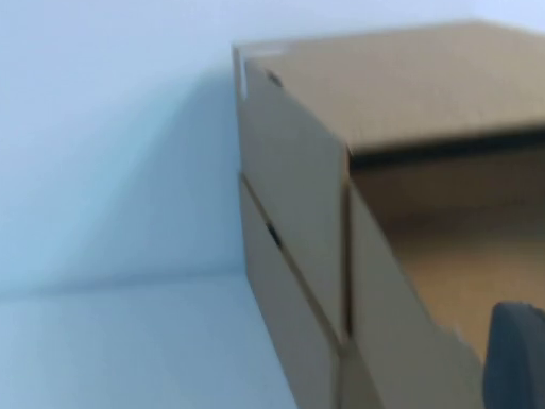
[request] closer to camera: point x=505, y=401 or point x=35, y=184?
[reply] point x=505, y=401
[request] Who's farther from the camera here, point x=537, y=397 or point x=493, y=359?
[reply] point x=493, y=359
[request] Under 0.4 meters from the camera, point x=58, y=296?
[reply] no
